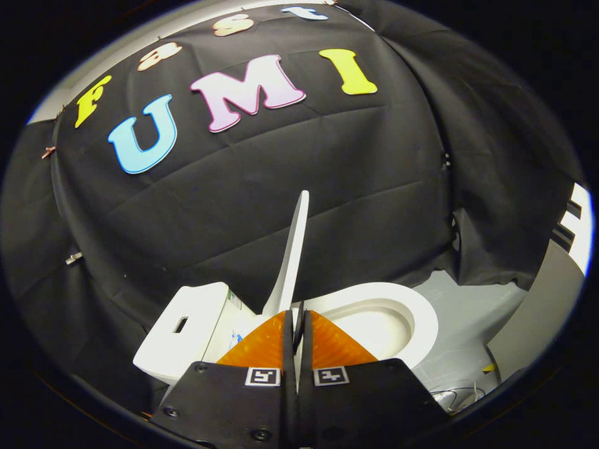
- Depth estimate for the tank, please. Round it. Reply in plain English.
- The range from the camera to the tank is 13 in.
- Could you estimate how far the cloth wall at (267,187) is from the camera? Round it. Reply in plain English.
- The depth at the cloth wall at (267,187) is 28 in.
- Does this frame include the toilet bowl?
- Yes.
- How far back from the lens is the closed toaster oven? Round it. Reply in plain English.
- I can't spot any closed toaster oven.
